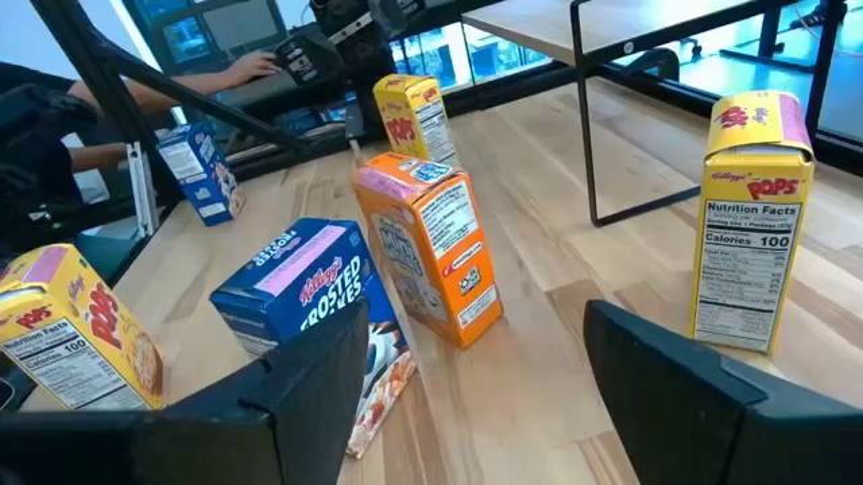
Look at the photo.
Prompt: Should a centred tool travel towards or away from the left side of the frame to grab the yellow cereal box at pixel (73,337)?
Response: towards

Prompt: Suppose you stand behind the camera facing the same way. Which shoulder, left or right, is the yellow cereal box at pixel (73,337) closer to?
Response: left

